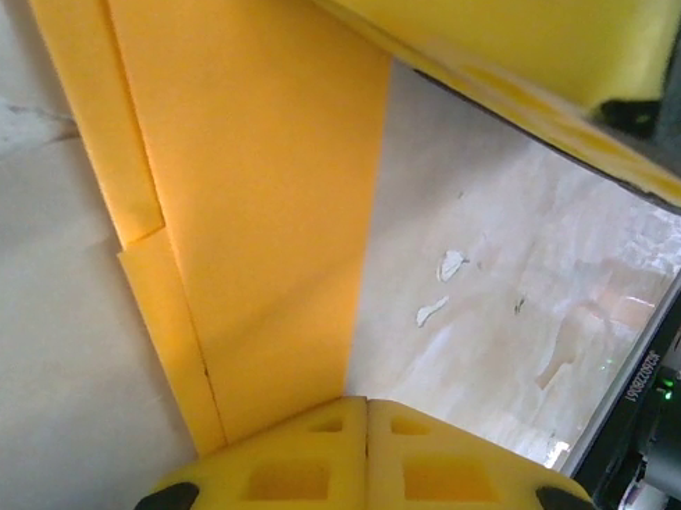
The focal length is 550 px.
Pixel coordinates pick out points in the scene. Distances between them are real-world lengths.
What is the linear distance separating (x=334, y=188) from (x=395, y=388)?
0.158 ft

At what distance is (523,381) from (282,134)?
0.412 feet

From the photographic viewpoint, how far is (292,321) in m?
0.079

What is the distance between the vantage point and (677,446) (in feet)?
0.920

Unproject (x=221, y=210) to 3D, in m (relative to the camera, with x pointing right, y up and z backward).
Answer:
(-0.014, 0.005, -0.064)

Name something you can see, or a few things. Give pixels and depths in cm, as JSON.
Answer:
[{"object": "orange-yellow folded paper sheet", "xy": [260, 168], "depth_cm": 6.7}]

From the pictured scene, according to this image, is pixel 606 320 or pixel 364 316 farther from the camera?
pixel 606 320

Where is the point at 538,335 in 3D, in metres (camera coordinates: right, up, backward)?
(0.060, -0.024, -0.163)

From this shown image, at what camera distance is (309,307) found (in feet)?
0.266

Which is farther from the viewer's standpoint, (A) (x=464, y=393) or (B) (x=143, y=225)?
(A) (x=464, y=393)

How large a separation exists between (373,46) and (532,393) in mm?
136

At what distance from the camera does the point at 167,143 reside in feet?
0.186

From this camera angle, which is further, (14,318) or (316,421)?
(316,421)

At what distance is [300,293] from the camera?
0.258ft

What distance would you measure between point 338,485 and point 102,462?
0.027m

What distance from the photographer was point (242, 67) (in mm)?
60

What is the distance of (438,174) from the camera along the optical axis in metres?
0.098

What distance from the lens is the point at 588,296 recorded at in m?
0.191
